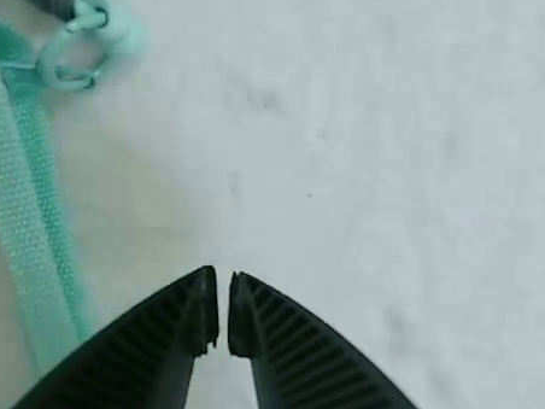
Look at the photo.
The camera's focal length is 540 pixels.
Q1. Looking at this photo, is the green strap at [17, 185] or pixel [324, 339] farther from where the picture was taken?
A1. green strap at [17, 185]

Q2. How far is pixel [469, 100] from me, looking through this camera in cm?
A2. 15.6

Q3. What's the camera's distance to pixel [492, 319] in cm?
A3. 16.6

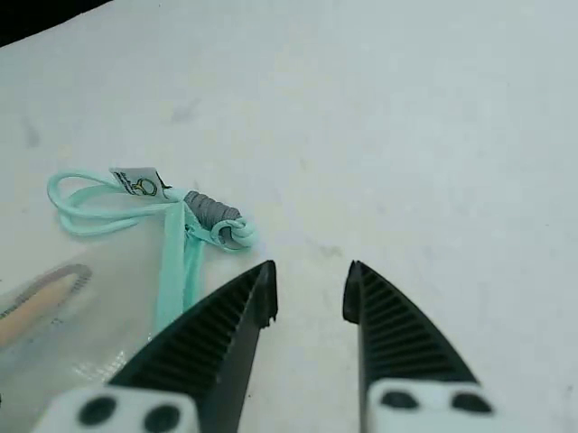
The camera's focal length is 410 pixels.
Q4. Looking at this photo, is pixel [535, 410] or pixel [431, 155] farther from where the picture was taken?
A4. pixel [431, 155]

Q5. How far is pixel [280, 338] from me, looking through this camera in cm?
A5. 21.5

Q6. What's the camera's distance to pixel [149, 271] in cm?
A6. 22.9

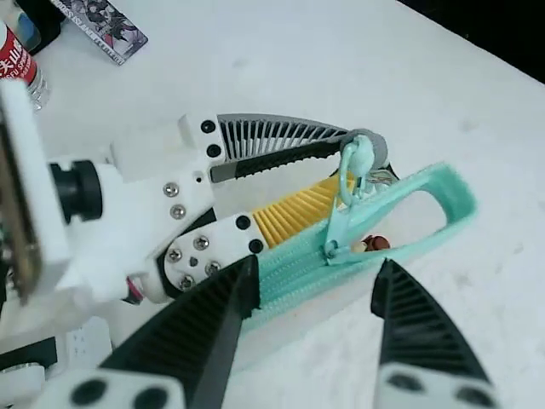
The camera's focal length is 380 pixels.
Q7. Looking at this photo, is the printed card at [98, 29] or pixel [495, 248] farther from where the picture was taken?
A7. printed card at [98, 29]

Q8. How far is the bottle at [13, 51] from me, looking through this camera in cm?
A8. 37.1

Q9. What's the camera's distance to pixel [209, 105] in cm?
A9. 42.2

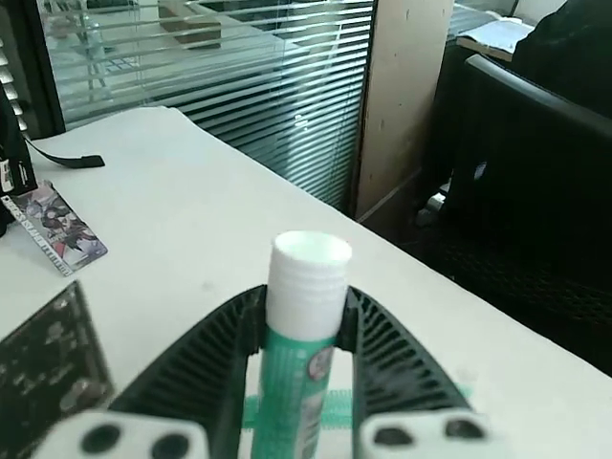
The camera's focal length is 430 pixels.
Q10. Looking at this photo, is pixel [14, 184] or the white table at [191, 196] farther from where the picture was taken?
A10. white table at [191, 196]

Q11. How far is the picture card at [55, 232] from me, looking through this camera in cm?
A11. 44.1

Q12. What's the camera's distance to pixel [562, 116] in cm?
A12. 50.5

